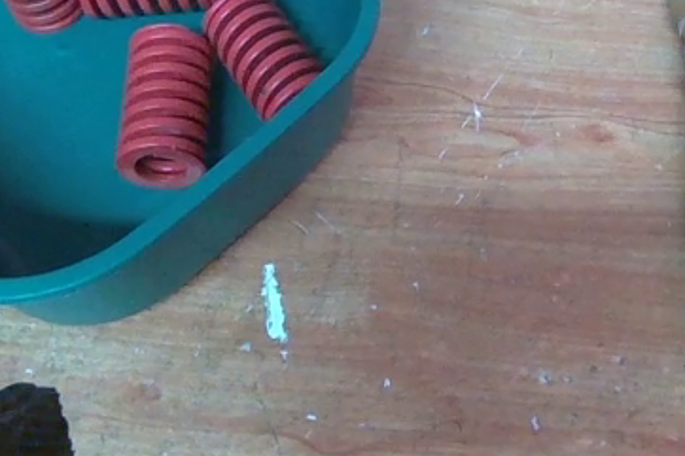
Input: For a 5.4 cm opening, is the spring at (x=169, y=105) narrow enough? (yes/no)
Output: Yes
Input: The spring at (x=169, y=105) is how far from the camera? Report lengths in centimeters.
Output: 24.5 cm
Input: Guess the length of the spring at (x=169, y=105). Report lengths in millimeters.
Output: 57 mm
